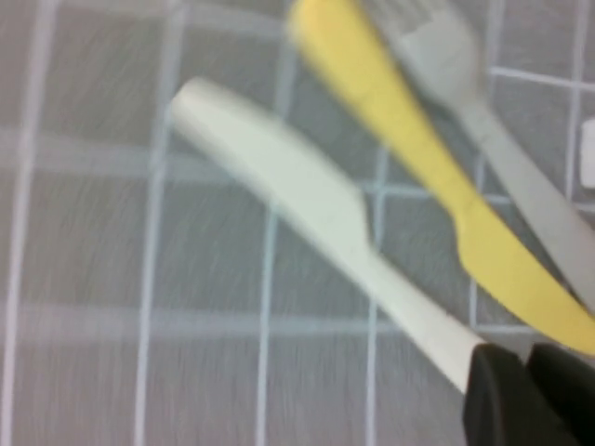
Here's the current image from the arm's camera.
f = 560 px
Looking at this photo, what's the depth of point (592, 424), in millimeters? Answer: It's 92 millimeters away.
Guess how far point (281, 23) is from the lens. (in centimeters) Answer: Roughly 18.5 centimeters from the viewpoint.
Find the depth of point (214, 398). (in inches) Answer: Approximately 6.9 inches.
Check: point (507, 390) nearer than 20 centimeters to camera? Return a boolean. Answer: true
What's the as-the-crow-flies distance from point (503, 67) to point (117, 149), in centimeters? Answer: That's roughly 13.5 centimeters.
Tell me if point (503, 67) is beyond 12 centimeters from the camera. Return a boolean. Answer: true
